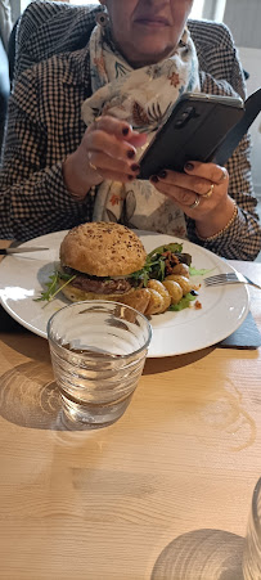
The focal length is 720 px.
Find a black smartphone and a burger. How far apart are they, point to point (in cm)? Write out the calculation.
Black smartphone: pixel (190, 133), depth ≈ 84.7 cm
Burger: pixel (100, 262), depth ≈ 82.0 cm
Gap across the image ≈ 18.7 cm
Depth gap = 84.7 − 82.0 = 2.7 cm
Distance = √(gap across the image² + depth gap²) = √(18.7² + 2.7²) = 18.9 cm
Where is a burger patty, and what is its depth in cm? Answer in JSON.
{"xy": [98, 283], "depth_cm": 83.4}
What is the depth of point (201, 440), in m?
0.660
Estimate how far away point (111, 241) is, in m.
0.832
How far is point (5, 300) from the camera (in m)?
0.797
